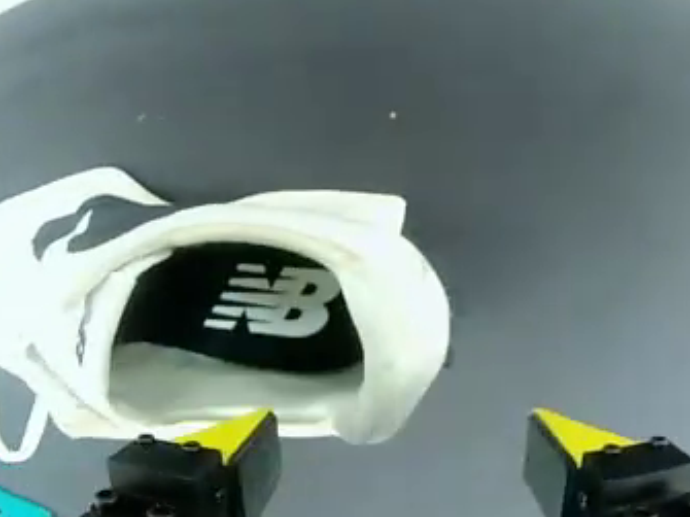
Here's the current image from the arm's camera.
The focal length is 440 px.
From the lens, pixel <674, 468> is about 5.7 cm away.
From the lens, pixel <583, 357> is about 21.3 cm away.
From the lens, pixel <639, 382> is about 21.3 cm away.
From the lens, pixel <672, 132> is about 18.9 cm away.
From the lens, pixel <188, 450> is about 7.8 cm away.
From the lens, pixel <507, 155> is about 20.0 cm away.
